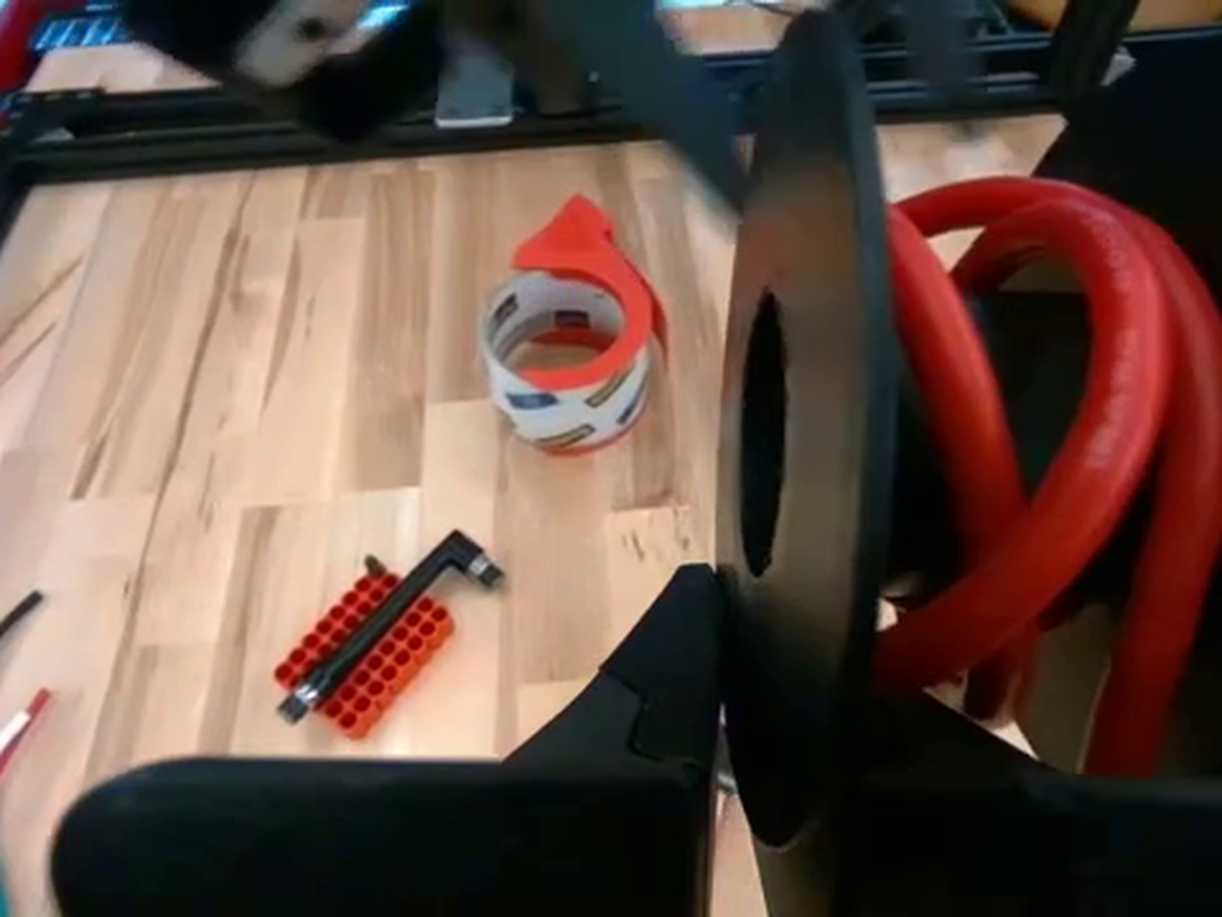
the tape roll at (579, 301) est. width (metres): 0.089
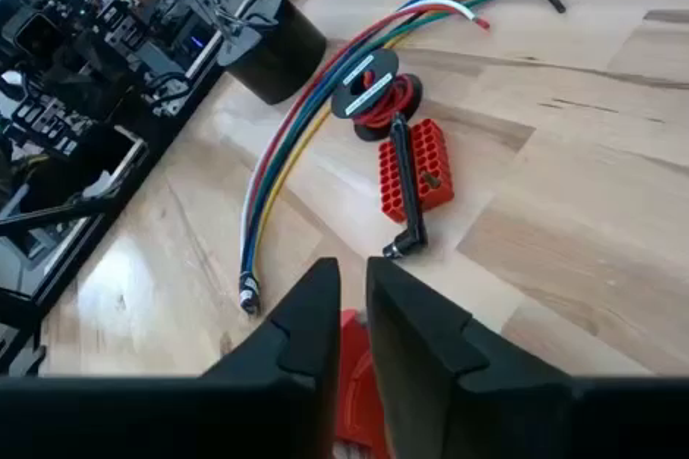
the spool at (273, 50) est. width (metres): 0.085
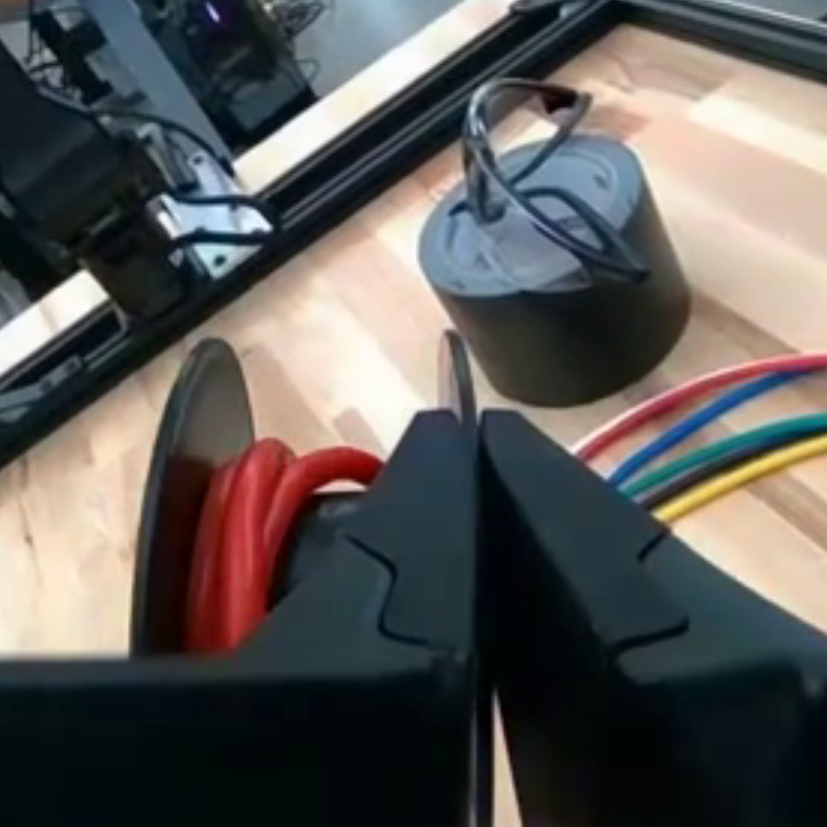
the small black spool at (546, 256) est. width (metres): 0.099
